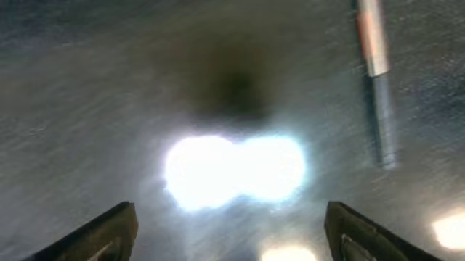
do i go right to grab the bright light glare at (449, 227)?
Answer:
Yep.
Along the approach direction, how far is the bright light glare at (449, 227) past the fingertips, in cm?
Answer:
8cm.
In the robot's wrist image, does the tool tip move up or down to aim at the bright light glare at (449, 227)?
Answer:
Shift down.
